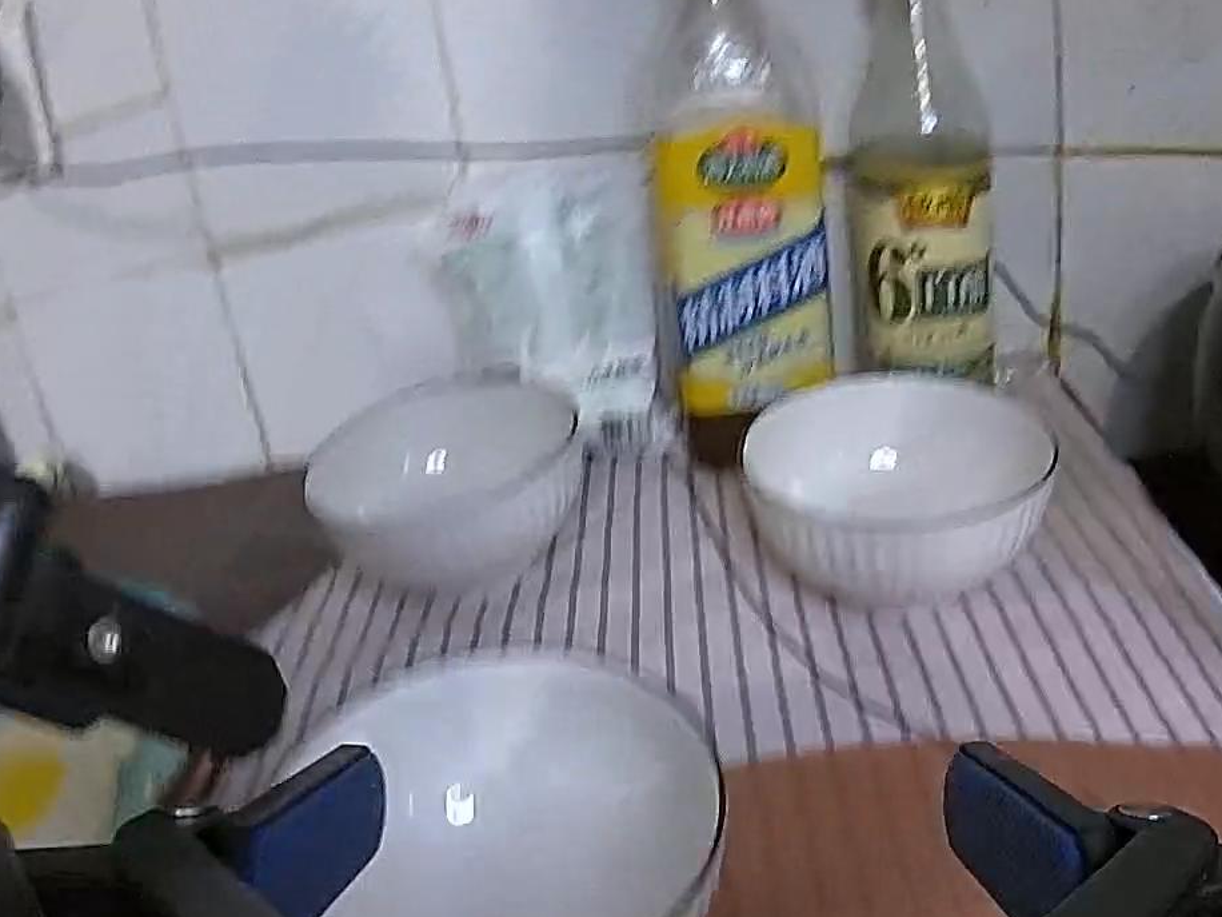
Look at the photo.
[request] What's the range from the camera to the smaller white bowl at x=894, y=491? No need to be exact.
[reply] 40 centimeters
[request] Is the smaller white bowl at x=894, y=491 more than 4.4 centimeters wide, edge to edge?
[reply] yep
